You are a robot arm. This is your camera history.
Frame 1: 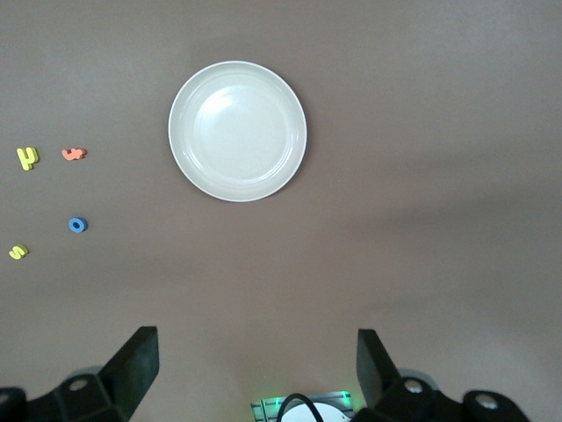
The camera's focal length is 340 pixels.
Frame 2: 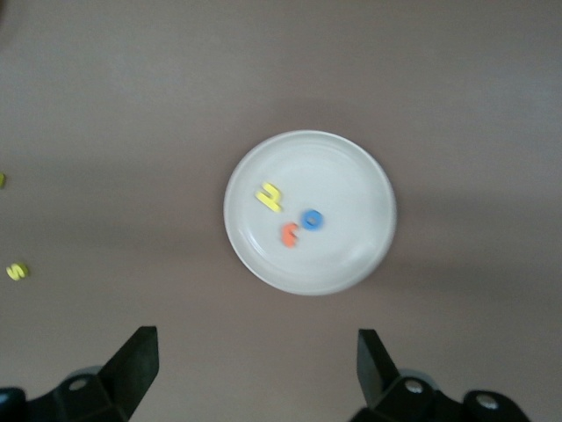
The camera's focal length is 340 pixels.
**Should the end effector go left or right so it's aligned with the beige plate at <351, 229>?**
right

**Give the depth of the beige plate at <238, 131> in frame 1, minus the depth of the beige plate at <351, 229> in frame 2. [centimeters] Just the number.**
9.2

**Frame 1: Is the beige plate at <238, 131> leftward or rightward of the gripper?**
left

